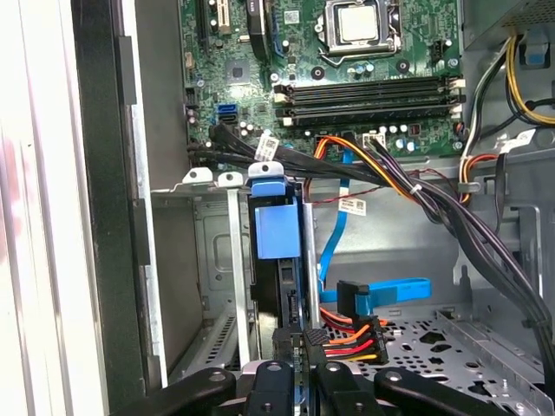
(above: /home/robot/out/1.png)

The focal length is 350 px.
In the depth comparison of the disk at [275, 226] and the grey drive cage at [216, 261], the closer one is the disk.
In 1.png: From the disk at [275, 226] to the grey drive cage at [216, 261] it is 17.0 cm.
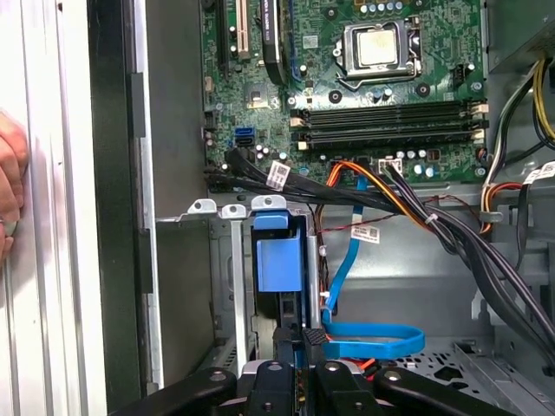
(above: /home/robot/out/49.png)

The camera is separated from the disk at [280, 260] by 17.1 cm.
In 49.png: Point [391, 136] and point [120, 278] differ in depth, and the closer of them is point [120, 278].
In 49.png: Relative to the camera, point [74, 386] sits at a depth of 36.1 cm.
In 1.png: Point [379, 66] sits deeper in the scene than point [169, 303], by 7.3 cm.
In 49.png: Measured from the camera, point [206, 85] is 31.6 cm away.
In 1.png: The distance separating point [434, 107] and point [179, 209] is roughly 22.4 cm.
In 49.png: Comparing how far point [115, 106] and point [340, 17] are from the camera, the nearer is point [115, 106].
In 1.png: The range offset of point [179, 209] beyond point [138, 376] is 11.9 cm.
